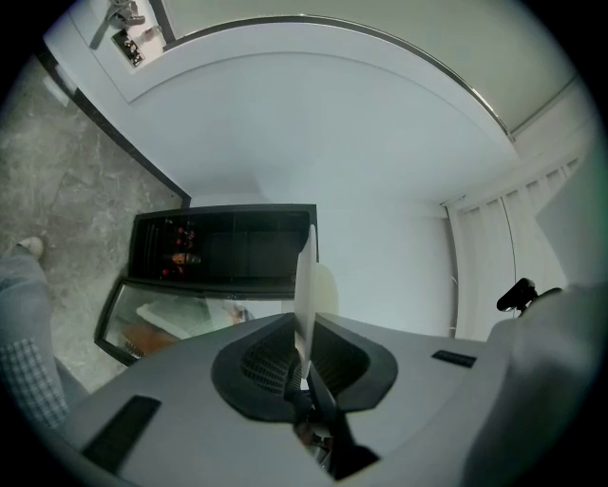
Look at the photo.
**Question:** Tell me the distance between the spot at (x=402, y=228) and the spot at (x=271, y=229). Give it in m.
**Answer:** ~1.102 m

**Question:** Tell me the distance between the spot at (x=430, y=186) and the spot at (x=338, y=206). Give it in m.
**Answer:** ~0.799 m

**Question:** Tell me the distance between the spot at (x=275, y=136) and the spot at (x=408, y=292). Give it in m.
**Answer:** ~1.428 m

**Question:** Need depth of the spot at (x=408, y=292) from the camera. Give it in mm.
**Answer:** ~1016 mm

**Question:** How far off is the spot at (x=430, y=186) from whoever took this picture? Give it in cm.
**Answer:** ~89.5 cm

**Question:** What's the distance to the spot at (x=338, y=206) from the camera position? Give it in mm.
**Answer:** ~1068 mm

